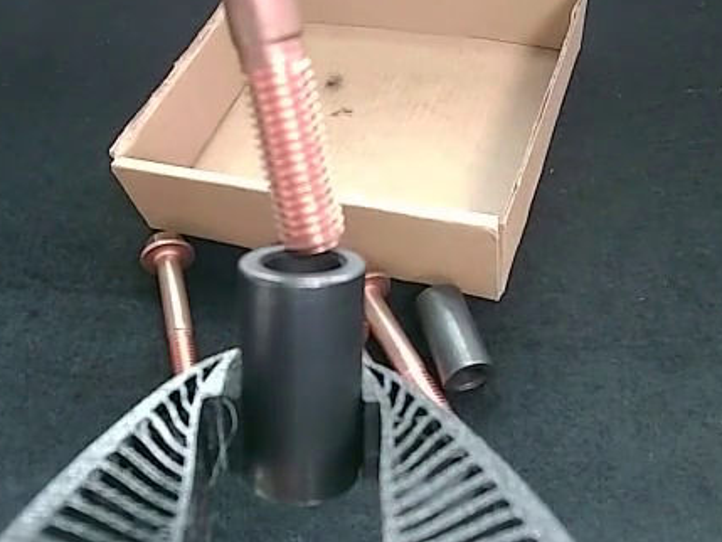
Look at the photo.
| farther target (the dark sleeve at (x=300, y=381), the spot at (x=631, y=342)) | the spot at (x=631, y=342) |
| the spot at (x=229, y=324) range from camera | 0.289 meters |
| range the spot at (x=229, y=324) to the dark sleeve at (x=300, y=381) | 0.183 meters |
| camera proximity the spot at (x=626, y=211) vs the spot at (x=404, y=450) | the spot at (x=404, y=450) |
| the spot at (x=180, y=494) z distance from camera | 0.095 meters |
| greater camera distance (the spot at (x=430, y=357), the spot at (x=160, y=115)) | the spot at (x=160, y=115) |
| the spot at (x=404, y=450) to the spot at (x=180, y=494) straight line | 0.031 meters |
